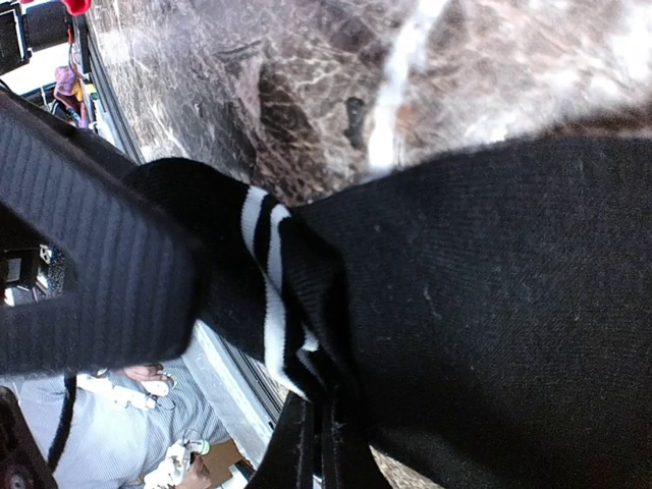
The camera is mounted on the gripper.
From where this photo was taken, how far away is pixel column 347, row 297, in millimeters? About 69mm.
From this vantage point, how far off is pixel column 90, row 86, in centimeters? About 32.2cm.
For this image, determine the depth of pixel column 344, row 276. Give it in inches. About 2.6in.
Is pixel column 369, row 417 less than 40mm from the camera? Nope.
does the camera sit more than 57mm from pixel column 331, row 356 Yep.
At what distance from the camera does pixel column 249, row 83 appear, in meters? About 0.072m.
